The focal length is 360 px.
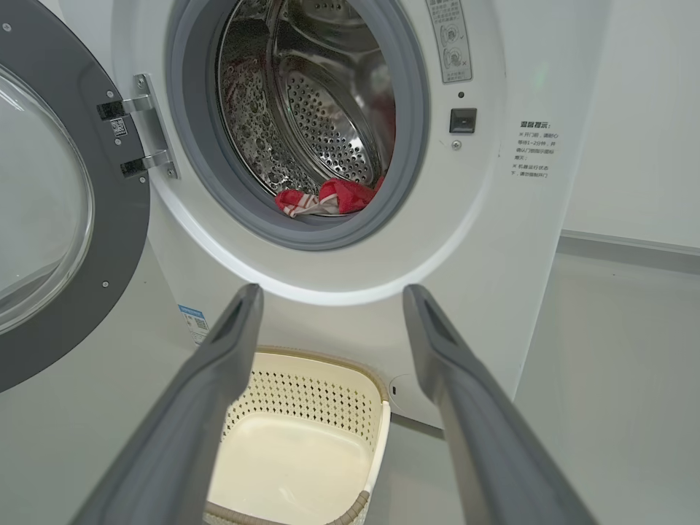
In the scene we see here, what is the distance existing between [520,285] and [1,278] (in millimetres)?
494

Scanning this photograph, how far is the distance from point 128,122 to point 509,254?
435mm

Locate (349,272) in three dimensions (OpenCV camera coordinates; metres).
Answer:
(-0.001, 0.012, 0.438)

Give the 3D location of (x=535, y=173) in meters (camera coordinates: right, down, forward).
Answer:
(0.143, -0.069, 0.289)

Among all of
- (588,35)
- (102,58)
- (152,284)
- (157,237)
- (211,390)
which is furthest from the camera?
(152,284)

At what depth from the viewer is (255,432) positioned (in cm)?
53.1

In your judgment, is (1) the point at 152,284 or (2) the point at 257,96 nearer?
(2) the point at 257,96

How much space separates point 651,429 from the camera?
0.527m

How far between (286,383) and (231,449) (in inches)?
4.93

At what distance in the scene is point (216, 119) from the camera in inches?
17.87

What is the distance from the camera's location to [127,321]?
30.44 inches

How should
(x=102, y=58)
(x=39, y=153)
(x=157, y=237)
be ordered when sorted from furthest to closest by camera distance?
(x=157, y=237) → (x=102, y=58) → (x=39, y=153)

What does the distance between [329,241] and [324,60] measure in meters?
0.400

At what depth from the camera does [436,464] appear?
1.611 ft

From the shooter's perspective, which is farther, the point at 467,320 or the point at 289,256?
the point at 289,256

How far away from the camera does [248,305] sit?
85 mm

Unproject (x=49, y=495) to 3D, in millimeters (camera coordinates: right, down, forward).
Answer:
(-423, 331, 454)

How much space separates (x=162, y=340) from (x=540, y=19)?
2.542 ft

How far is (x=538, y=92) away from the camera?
26.1 cm

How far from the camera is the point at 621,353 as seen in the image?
0.645m

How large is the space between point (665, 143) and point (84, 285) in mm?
977

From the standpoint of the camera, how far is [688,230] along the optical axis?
30.07 inches

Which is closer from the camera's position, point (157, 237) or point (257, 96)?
point (157, 237)
